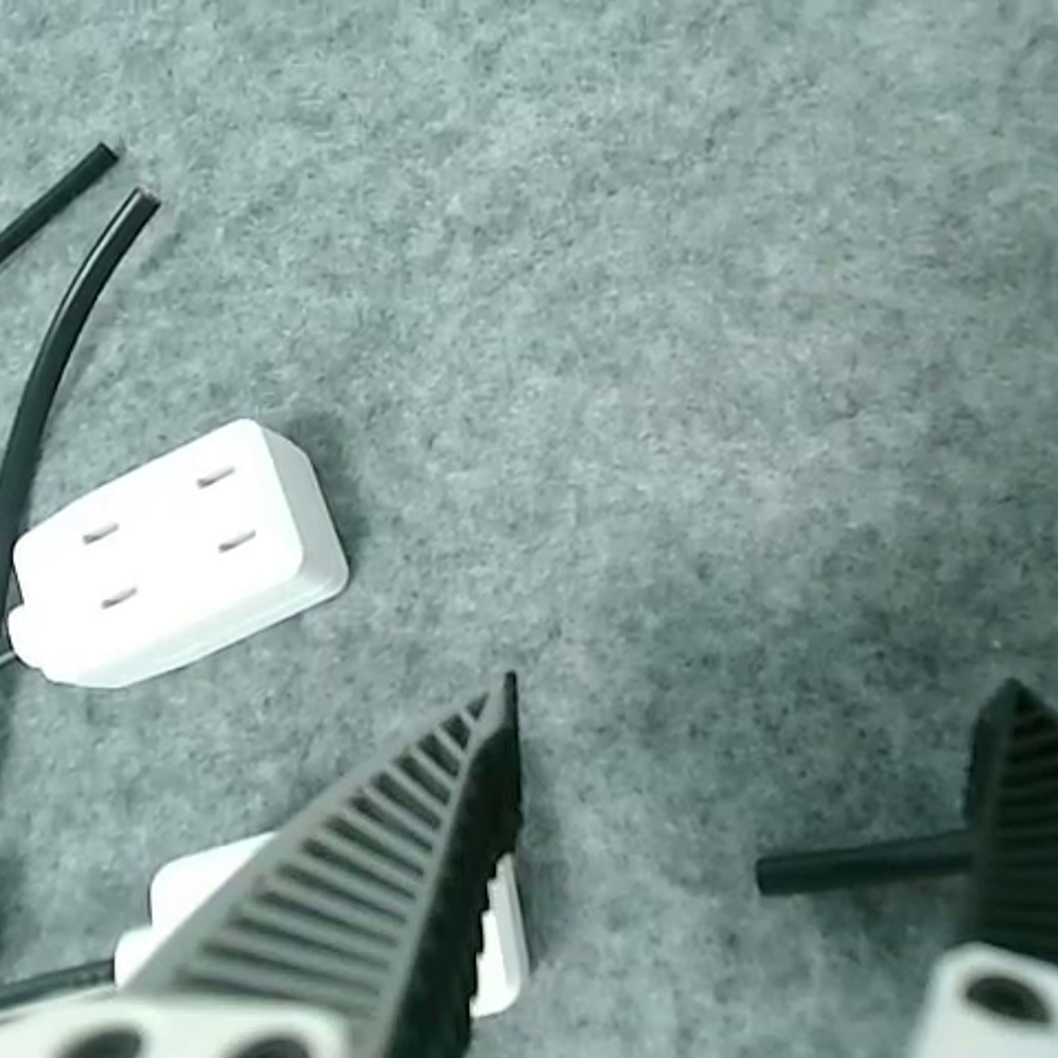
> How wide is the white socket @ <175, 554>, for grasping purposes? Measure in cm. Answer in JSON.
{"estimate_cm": 3.3}
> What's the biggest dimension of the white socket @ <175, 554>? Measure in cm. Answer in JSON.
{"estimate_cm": 5.7}
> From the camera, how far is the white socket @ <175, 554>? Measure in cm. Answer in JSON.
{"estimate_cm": 16.1}
